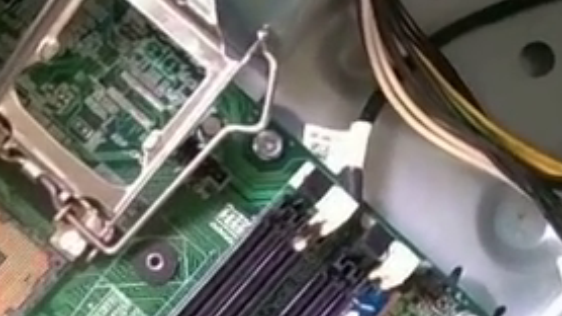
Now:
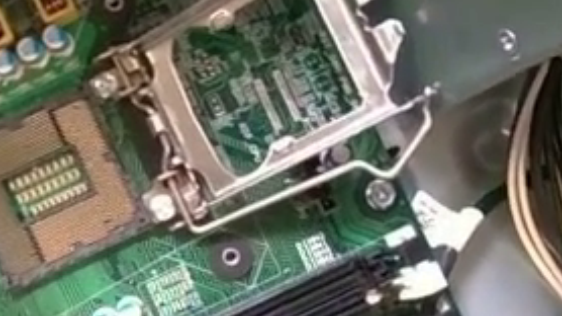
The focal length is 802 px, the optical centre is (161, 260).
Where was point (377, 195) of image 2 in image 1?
[264, 147]
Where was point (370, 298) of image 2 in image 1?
[298, 245]
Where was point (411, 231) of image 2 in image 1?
[310, 167]
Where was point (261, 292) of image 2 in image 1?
[197, 282]
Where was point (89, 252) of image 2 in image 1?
[23, 313]
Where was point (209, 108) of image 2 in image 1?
[77, 133]
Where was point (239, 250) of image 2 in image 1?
[160, 252]
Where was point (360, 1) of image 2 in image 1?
out of view
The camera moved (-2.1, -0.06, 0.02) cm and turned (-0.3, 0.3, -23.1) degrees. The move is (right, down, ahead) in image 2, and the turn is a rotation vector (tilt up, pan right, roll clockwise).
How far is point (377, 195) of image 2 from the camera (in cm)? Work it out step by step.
In image 1: (264, 147)
Lens distortion: small
With the camera's turn undone = (264, 147) rotated by (0.3, -0.3, 23.1) degrees = (297, 192)
Disparity in x = 297 − 377 = -80 px
Pixels from centre = 297 − 161 = 136 px
Depth = (focal length × move right − pixels from centre × move ahead) / disparity = (802 × (-2.1) − 136 × 0.02) / (-80) = (-1684.2 − 2.72) / (-80) = -1686.92 / (-80) = 21.1 cm
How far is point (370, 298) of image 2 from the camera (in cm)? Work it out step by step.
In image 1: (298, 245)
Lens distortion: small
With the camera's turn undone = (298, 245) rotated by (0.3, -0.3, 23.1) degrees = (290, 295)
Disparity in x = 290 − 370 = -80 px
Pixels from centre = 290 − 161 = 129 px
Depth = (focal length × move right − pixels from centre × move ahead) / disparity = (802 × (-2.1) − 129 × 0.02) / (-80) = (-1684.2 − 2.58) / (-80) = -1686.78 / (-80) = 21.1 cm
